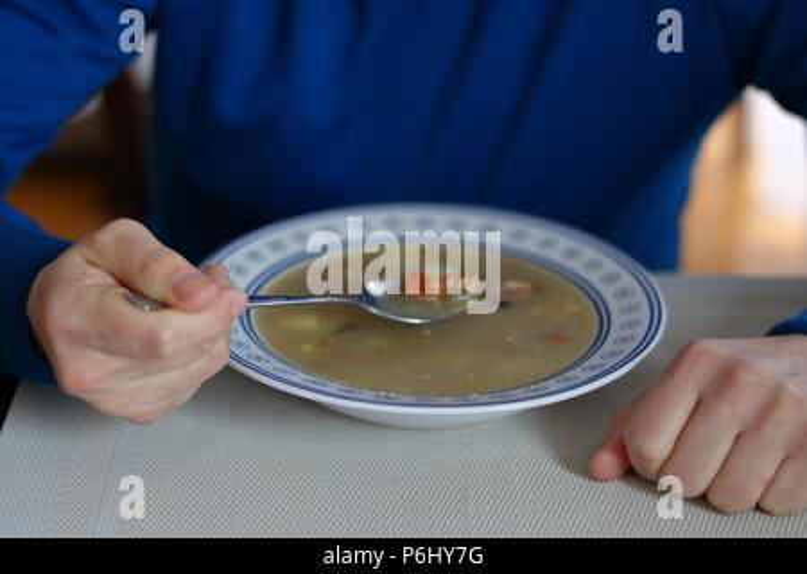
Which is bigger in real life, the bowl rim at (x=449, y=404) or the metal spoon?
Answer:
bowl rim
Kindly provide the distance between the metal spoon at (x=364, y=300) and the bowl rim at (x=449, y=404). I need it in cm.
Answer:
11.4
